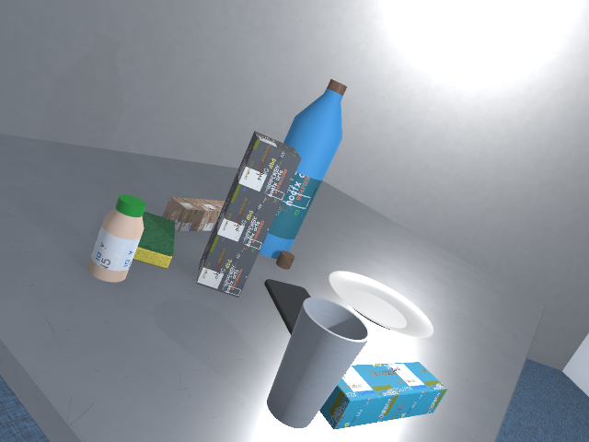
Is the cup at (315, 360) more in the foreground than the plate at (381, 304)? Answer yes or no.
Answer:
Yes
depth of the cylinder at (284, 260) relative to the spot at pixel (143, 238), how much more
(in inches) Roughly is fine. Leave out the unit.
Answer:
7
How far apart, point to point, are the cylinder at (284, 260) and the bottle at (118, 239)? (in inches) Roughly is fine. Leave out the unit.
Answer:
13
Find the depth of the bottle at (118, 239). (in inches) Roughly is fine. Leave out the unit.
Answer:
20
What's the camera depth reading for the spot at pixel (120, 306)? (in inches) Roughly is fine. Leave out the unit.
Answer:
19
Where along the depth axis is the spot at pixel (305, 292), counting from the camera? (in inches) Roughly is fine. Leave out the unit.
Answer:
28
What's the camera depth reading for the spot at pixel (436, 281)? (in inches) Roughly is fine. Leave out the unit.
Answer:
45
